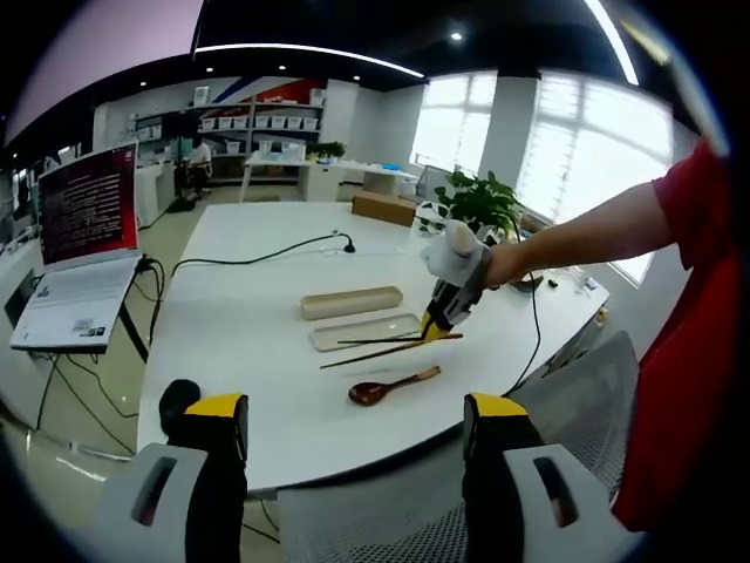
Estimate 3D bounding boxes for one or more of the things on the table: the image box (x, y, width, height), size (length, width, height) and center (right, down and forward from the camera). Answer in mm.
1. brown wooden spoon: [348, 366, 93, 40], [177, 36, 17], [43, 173, 387] mm

